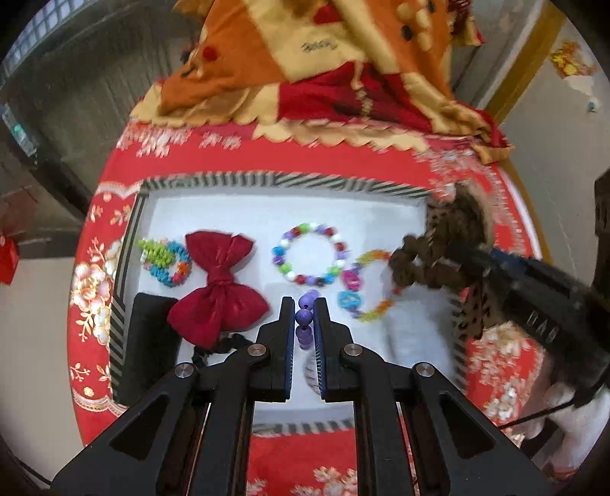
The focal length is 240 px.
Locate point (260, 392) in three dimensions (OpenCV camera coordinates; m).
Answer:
(-0.013, 0.047, 0.066)

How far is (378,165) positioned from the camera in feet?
0.968

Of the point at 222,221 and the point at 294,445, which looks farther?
the point at 222,221

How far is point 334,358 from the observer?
79 mm

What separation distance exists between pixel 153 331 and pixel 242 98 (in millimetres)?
314

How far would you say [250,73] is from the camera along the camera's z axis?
282mm

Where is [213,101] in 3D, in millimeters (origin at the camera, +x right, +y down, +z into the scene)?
(-134, -224, 287)

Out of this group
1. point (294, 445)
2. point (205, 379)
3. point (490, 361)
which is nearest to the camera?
point (205, 379)

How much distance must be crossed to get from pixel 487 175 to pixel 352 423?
46.6 centimetres

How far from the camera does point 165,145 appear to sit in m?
0.272

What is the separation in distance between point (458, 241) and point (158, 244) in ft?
0.864

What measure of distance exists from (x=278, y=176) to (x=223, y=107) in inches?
6.94

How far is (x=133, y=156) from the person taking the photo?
10.10 inches

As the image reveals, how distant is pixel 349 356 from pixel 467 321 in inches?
5.48

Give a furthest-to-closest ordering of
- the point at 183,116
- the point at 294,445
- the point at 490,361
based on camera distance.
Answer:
the point at 183,116 → the point at 490,361 → the point at 294,445

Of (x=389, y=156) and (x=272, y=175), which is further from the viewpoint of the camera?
(x=389, y=156)

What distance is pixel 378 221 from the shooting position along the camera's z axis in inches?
9.98

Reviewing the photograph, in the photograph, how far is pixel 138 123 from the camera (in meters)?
0.277

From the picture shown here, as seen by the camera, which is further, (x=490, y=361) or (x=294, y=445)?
(x=490, y=361)

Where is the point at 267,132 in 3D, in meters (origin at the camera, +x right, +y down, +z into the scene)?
(-0.047, -0.158, 0.289)

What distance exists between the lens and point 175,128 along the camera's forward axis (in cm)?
28.5

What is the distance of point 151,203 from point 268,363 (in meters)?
0.235

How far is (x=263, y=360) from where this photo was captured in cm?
7.5
